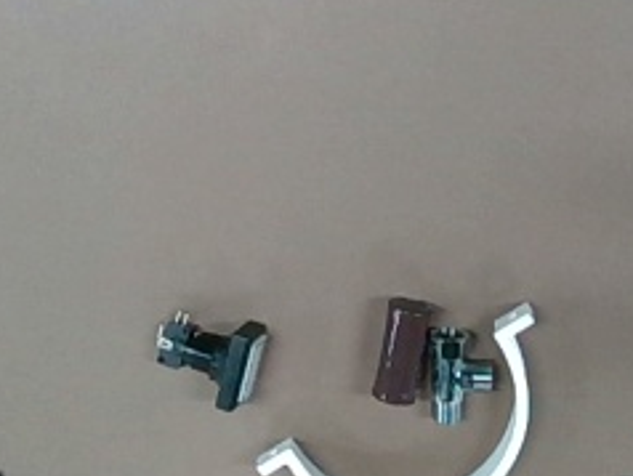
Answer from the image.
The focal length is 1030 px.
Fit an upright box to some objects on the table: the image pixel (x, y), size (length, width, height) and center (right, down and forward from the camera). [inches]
- black metal connector: [232, 360]; [2.7, 2.0, 1.1]; [-2.6, 3.0, 26.0] in

